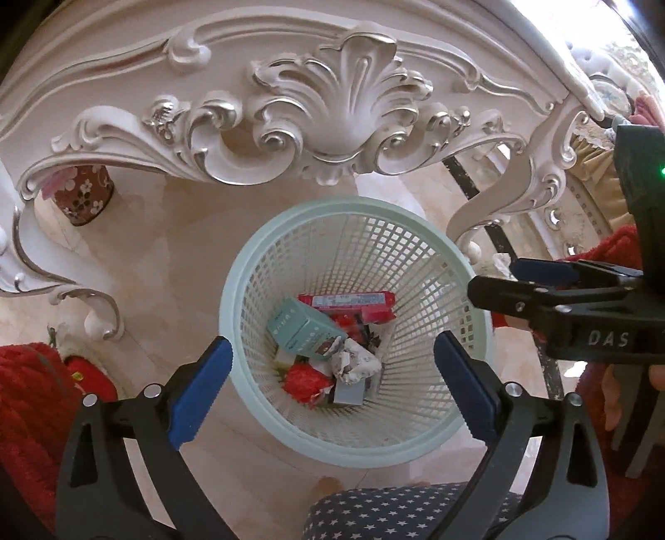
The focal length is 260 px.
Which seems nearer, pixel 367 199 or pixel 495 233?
pixel 367 199

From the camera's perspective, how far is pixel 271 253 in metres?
0.235

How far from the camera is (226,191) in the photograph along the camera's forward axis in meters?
0.516

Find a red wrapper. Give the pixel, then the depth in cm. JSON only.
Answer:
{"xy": [349, 303], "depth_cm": 34.0}

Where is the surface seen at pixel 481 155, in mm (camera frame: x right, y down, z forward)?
(635, -484, 870)

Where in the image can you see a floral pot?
(87, 195)

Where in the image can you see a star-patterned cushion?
(395, 515)

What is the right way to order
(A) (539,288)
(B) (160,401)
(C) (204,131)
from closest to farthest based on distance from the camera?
1. (B) (160,401)
2. (A) (539,288)
3. (C) (204,131)

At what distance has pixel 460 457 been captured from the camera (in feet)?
1.137

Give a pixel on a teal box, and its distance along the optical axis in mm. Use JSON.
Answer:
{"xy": [299, 328], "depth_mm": 271}

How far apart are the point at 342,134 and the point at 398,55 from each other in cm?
6.8

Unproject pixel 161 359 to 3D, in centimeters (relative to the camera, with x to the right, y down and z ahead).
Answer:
(-28.6, 15.1, 33.9)

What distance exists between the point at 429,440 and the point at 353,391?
15.8 centimetres

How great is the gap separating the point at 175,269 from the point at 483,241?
740mm

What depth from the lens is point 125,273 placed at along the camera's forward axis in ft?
1.267

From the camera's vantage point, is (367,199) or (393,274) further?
(393,274)

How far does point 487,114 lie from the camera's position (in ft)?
0.609

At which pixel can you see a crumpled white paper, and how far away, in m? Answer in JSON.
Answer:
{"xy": [358, 364], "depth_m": 0.298}

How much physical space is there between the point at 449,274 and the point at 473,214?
8.85 inches

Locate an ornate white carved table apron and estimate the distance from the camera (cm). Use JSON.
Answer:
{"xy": [345, 104], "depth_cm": 13.6}

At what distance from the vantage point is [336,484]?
301mm

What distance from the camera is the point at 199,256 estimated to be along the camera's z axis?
0.438 metres

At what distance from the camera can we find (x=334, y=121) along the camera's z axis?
0.146m
